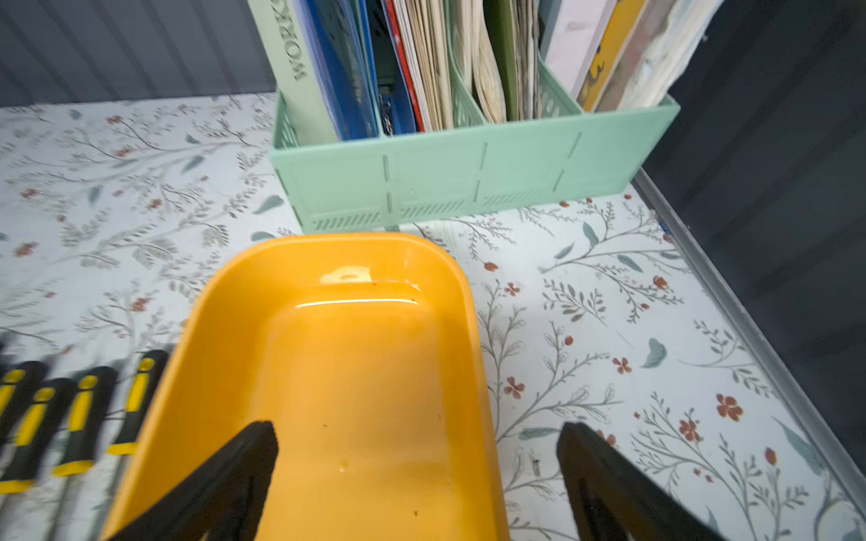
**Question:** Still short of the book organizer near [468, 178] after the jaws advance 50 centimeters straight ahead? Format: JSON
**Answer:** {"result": false}

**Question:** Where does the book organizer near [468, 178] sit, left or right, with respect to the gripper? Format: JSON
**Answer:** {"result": "right"}

